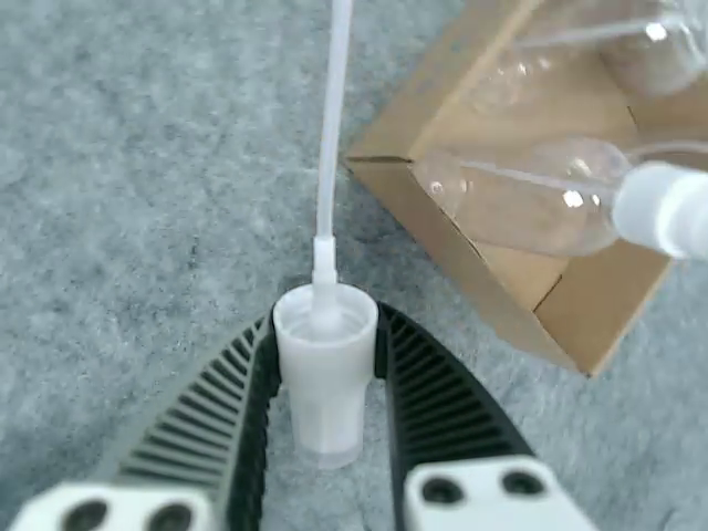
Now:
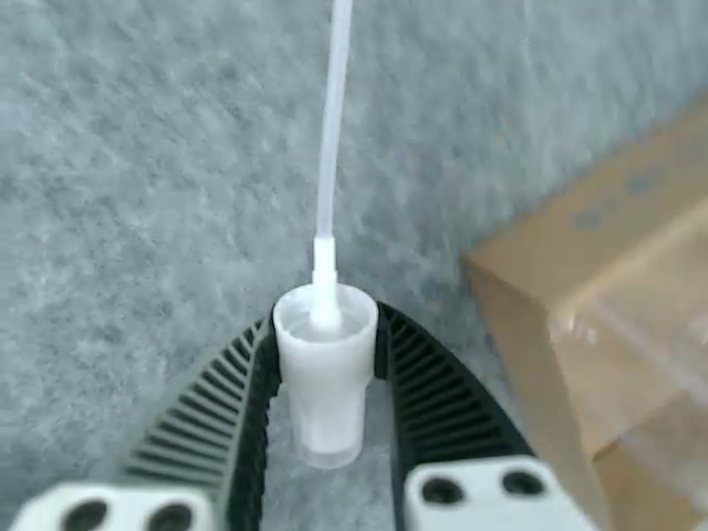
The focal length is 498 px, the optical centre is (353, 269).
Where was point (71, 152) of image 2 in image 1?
out of view
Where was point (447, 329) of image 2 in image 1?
[360, 242]
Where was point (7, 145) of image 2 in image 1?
out of view
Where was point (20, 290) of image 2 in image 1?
out of view
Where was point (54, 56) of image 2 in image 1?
out of view
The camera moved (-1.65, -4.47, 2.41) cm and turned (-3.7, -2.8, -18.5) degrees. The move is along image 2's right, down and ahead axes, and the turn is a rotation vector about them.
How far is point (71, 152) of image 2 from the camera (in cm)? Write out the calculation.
In image 1: out of view, so can't triangulate
Depth ≈ 14.4 cm
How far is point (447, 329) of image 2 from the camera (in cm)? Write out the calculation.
In image 1: (360, 242)
Lens distortion: small
Without the rotation = (360, 242) rotated by (3.7, 2.8, 18.5) degrees = (398, 218)
Shift in y = 218 − 329 = -111 px
Pixels from centre = 218 − 269 = -51 px
Depth = (focal length × move down − pixels from centre × move ahead) / shift = (498 × (-4.47) − (-51) × 2.41) / (-111) = (-2226.06 − (-122.91)) / (-111) = -2103.15 / (-111) = 18.9 cm
